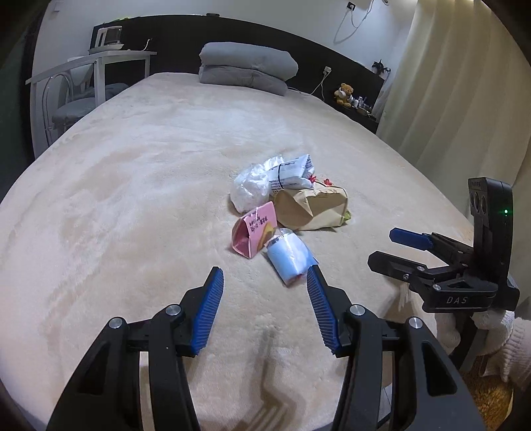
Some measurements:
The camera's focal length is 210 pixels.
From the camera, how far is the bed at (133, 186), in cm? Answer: 23 centimeters.
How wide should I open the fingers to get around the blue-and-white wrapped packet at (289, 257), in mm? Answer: 40 millimeters.
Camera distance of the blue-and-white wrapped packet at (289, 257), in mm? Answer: 194 millimeters.
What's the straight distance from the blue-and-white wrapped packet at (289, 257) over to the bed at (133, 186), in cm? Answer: 22 centimeters.
